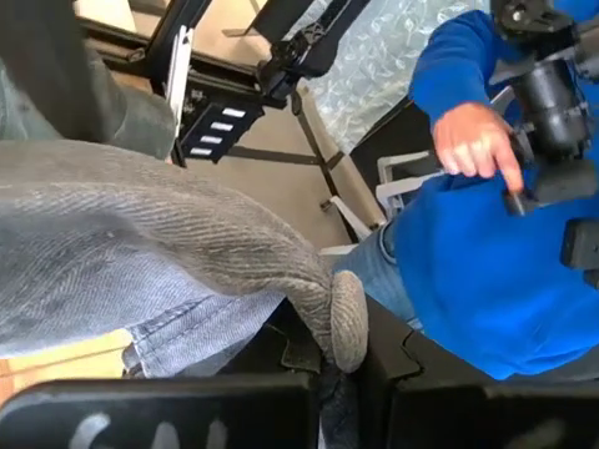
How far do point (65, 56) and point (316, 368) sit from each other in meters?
0.086

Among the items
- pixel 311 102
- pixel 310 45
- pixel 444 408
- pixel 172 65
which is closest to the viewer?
pixel 444 408

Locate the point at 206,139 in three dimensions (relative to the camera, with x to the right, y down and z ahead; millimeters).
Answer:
(-184, -169, 799)

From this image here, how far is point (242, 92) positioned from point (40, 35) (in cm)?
68.1

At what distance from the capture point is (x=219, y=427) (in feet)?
0.115

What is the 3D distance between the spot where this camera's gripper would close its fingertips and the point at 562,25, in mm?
422

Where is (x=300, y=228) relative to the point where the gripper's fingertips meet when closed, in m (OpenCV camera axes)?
(-0.007, 0.002, 1.906)

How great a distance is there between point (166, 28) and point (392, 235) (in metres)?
0.556

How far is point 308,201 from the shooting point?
2167 millimetres

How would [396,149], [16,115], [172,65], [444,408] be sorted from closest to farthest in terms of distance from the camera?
[444,408], [16,115], [172,65], [396,149]

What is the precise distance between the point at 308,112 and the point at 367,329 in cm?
262.9

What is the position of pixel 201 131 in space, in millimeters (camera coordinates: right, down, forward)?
(-187, -178, 773)

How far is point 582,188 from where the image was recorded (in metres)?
0.415

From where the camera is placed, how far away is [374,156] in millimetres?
2377

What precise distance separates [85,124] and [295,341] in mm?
73

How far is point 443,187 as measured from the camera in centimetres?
72.9

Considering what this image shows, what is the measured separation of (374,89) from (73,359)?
2272 millimetres

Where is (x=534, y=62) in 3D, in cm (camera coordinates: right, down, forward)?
(23.5, -16.1, 40.2)

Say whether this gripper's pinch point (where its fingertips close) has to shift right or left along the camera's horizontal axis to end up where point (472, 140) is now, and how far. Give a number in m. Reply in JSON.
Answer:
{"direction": "right", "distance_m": 0.187}

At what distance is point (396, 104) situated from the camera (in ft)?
7.420

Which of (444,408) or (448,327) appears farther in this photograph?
(448,327)

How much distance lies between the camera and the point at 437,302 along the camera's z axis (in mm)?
742

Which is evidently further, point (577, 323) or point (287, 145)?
point (287, 145)

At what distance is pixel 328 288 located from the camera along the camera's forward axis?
0.084 m

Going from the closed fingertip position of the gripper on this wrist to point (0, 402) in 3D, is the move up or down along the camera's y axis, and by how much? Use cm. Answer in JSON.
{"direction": "down", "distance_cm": 13.2}

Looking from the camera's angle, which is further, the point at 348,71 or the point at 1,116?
the point at 348,71

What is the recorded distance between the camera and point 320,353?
0.066 meters
